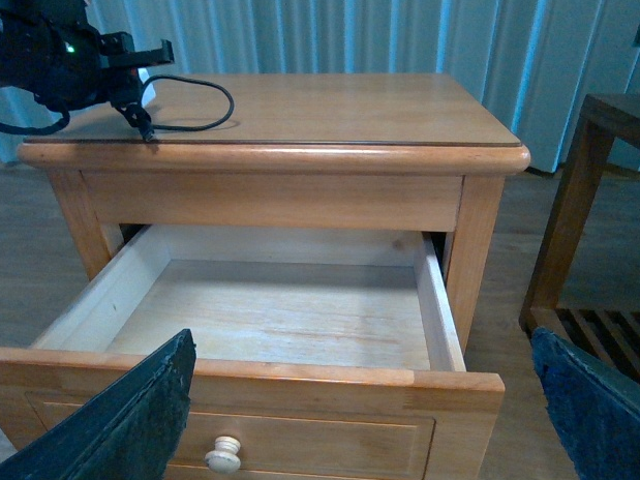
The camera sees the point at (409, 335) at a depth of 439 mm.
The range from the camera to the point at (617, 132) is 560 mm.
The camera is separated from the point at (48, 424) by 311 mm.
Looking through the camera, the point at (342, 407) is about 271 mm away.
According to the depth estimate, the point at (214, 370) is 268 mm from the camera.
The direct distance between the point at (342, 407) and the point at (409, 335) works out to 187 mm.
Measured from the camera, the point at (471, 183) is 375 mm away.
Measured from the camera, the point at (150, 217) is 427 mm away.
